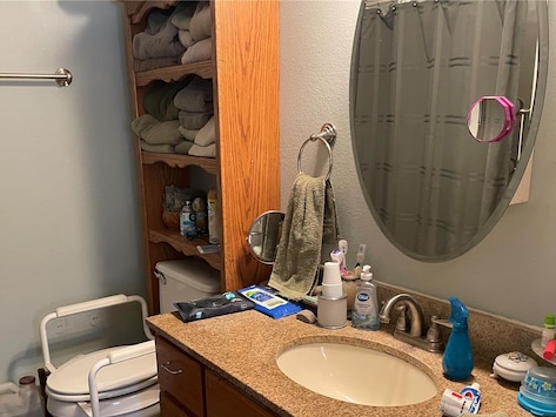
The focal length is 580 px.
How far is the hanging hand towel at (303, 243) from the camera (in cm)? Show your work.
Opposite edges: (324, 175), (294, 299)
Actual size ≈ 36.7 cm
Size in the image = sqrt((324 - 294)^2 + (299 - 175)^2) = 128 px
Depth = focal length * actual size / size in the image = 580 * 36.7 / 128 = 166.3 cm
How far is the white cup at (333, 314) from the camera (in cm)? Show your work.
Opposite edges: (332, 298), (332, 329)
Actual size ≈ 8.0 cm
Size in the image = 329 - 298 = 31 px
Depth = focal length * actual size / size in the image = 580 * 8.0 / 31 = 149.7 cm
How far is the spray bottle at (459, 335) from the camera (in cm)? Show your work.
Opposite edges: (460, 301), (451, 380)
Actual size ≈ 16.8 cm
Size in the image = sqrt((460 - 451)^2 + (380 - 301)^2) = 80 px
Depth = focal length * actual size / size in the image = 580 * 16.8 / 80 = 121.8 cm
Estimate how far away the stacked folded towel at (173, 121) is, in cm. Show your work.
Opposite edges: (131, 122), (215, 122)
Actual size ≈ 29.5 cm
Size in the image = 215 - 131 = 84 px
Depth = focal length * actual size / size in the image = 580 * 29.5 / 84 = 203.7 cm
